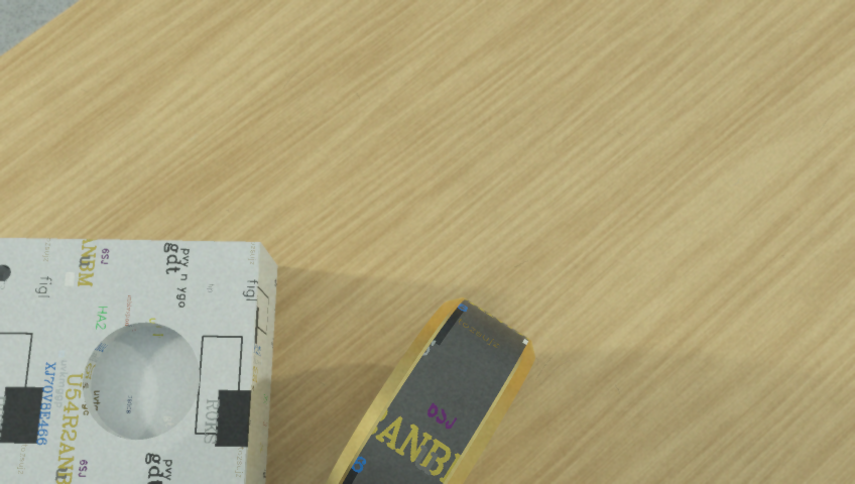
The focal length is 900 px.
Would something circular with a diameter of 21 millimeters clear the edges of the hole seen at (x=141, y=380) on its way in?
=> Yes.
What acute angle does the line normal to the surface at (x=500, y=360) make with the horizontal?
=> 50°.
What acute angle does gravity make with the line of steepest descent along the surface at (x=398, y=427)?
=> 81°.
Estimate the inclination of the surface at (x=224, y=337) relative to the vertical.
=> 90°.
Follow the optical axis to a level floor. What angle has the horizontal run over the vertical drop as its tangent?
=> 14°.
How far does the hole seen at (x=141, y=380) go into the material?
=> 8 millimeters.
